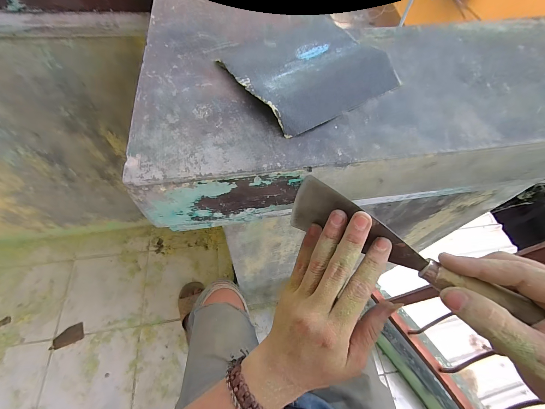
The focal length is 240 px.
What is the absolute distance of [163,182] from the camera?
0.575ft

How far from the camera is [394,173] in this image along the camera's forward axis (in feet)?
0.723

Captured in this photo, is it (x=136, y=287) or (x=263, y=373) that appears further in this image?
(x=136, y=287)

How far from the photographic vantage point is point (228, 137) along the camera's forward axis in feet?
0.651

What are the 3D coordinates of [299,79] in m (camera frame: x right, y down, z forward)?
(0.024, -0.111, 0.219)

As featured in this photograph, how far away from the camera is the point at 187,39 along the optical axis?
0.871 ft

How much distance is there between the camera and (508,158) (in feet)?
0.766

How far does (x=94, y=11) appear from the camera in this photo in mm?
433

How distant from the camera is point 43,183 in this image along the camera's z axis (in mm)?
825

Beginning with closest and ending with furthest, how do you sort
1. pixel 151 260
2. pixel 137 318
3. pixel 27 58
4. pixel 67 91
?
pixel 27 58, pixel 67 91, pixel 137 318, pixel 151 260

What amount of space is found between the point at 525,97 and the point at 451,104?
87mm

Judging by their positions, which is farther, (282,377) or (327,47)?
(327,47)

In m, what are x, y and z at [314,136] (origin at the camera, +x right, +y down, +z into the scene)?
(0.035, -0.057, 0.205)

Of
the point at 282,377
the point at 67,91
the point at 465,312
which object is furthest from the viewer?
the point at 67,91

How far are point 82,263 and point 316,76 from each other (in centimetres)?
122.7

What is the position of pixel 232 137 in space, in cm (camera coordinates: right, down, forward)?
(-3.3, -5.5, 19.8)

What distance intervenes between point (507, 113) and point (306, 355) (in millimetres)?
292

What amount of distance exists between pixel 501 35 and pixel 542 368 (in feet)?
1.240

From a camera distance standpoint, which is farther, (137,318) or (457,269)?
(137,318)

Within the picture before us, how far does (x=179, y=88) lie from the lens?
0.224 m

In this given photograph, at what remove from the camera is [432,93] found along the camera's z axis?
0.243 metres

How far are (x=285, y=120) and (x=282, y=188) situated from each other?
0.183 ft

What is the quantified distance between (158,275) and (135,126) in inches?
38.81
